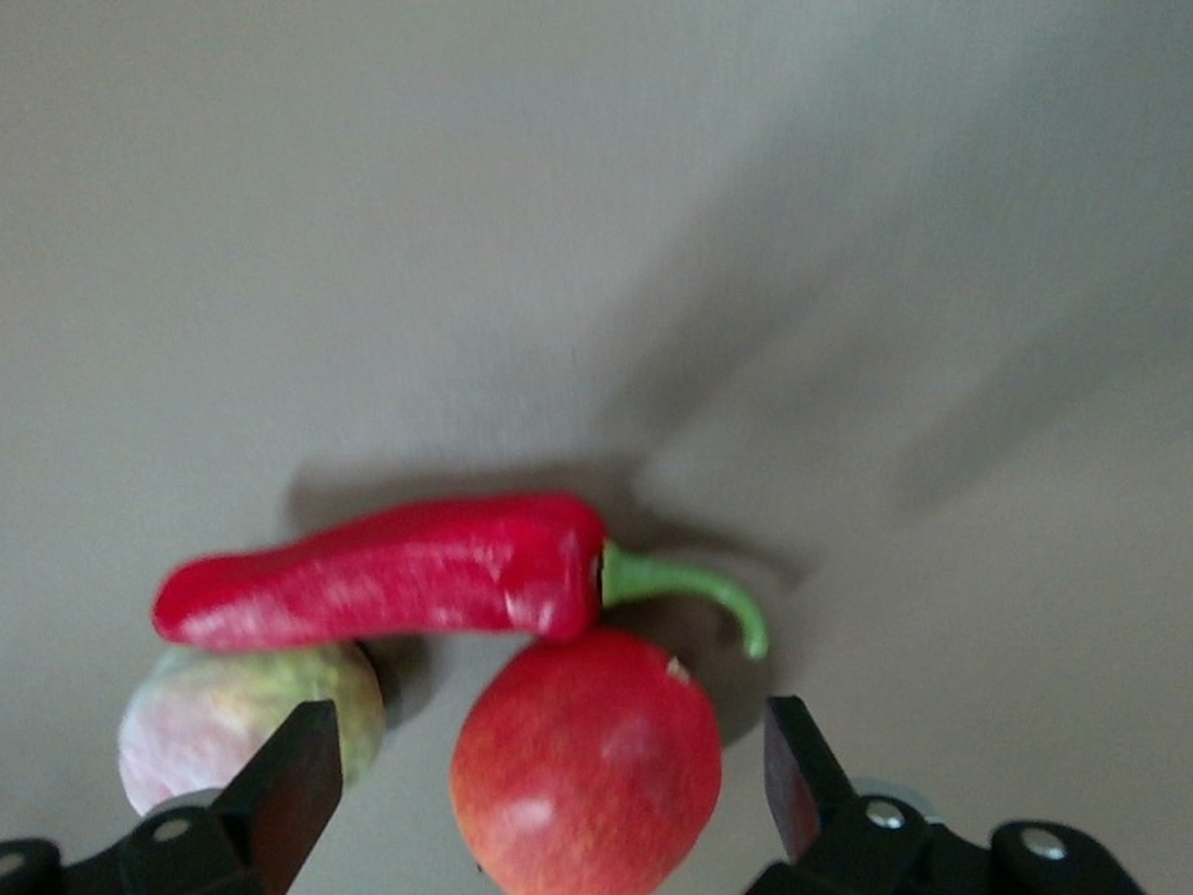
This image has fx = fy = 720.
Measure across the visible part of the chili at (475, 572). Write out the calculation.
True size ~ 15.8 cm
Endpoints: (180, 568), (719, 576)
Apparent size = sqrt((719 - 180)**2 + (576 - 568)**2) = 539 px
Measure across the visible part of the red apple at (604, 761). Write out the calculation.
True size ~ 7.2 cm
Endpoints: (452, 761), (720, 761)
Apparent size = 720 - 452 = 268 px
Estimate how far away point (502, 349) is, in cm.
21.1
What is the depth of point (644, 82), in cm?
18.0
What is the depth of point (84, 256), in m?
0.226
